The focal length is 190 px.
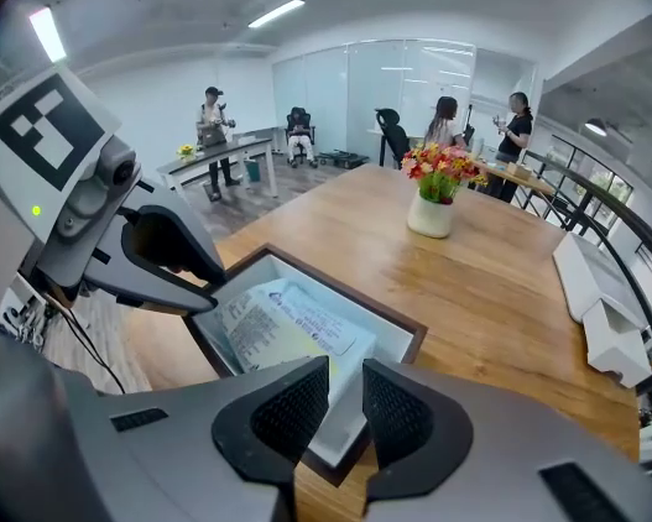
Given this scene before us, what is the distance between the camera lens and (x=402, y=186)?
594 millimetres

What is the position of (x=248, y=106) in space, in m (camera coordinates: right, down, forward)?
(-1.781, -3.398, 3.369)

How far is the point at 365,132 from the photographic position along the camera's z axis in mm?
3067

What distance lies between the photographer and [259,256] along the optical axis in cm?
21.2

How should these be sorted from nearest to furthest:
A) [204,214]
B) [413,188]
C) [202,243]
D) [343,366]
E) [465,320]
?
[343,366], [202,243], [465,320], [413,188], [204,214]

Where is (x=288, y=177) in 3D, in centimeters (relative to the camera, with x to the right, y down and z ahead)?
(-65.5, -144.4, 309.4)

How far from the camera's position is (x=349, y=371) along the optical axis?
12.5 centimetres

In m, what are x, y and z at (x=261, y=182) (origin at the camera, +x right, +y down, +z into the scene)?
(-1.097, -1.324, 2.990)

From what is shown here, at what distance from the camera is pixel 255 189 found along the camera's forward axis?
2.77 meters

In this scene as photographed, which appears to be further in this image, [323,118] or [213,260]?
[323,118]

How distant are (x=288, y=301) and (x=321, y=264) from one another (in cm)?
17.4

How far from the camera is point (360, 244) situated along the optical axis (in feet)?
1.20

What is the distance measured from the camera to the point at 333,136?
11.385 feet

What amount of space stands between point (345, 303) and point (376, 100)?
381.8 centimetres

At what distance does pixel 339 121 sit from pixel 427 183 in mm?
3890

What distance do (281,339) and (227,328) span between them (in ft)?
0.17

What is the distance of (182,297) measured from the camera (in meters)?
0.12

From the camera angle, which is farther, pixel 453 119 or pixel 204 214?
pixel 204 214

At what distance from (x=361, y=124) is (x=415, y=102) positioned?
3.410 feet

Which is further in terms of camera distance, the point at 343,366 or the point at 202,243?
the point at 202,243

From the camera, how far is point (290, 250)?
36.3 cm

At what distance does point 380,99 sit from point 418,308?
3.75m

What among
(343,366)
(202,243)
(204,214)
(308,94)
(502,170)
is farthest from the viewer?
(308,94)
